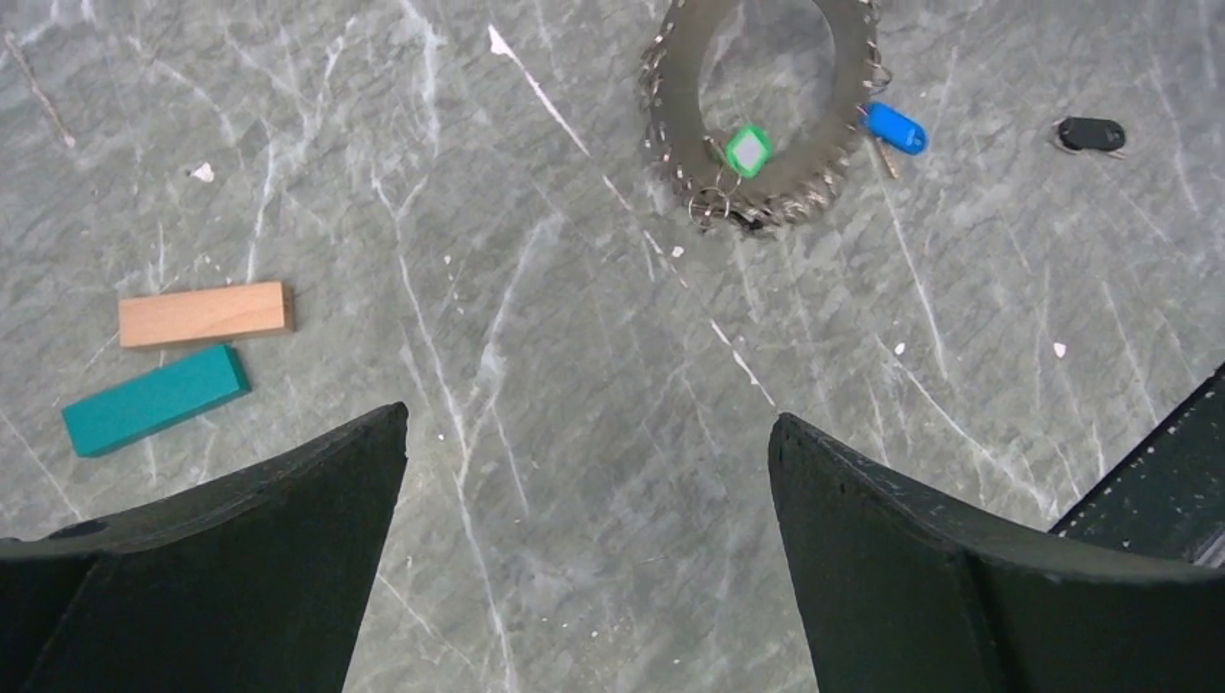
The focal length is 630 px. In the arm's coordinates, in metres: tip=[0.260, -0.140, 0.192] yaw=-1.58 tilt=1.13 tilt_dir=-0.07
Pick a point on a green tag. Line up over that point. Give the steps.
Green tag: at (746, 152)
Going straight down, the gripper lands at: (554, 465)
Offset right in the image ≈ 0.105 m
Offset up in the image ≈ 0.183 m
Image right, in the arm's axes = (cos(yaw), sin(yaw)) = (cos(-1.58), sin(-1.58)) = (-0.009, -1.000)
Image up, in the arm's axes = (-sin(yaw), cos(yaw)) = (1.000, -0.009)
Move = offset right × image right + offset up × image up = 0.105 × (-0.009, -1.000) + 0.183 × (1.000, -0.009) = (0.182, -0.107) m
New position = tip + move = (0.260, -0.140) + (0.182, -0.107) = (0.442, -0.247) m
Distance to move = √(0.182² + (-0.107)²) = 0.211 m
Lined up before the move (within 0.02 m)? 0.211 ≥ 0.02, so no
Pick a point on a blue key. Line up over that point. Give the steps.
Blue key: at (886, 123)
Going straight down, the gripper lands at: (554, 465)
Offset right in the image ≈ 0.197 m
Offset up in the image ≈ 0.213 m
Image right, in the arm's axes = (cos(yaw), sin(yaw)) = (cos(-1.58), sin(-1.58)) = (-0.009, -1.000)
Image up, in the arm's axes = (-sin(yaw), cos(yaw)) = (1.000, -0.009)
Move = offset right × image right + offset up × image up = 0.197 × (-0.009, -1.000) + 0.213 × (1.000, -0.009) = (0.211, -0.199) m
New position = tip + move = (0.260, -0.140) + (0.211, -0.199) = (0.471, -0.339) m
Distance to move = √(0.211² + (-0.199)²) = 0.290 m
Lined up before the move (within 0.02 m)? 0.290 ≥ 0.02, so no
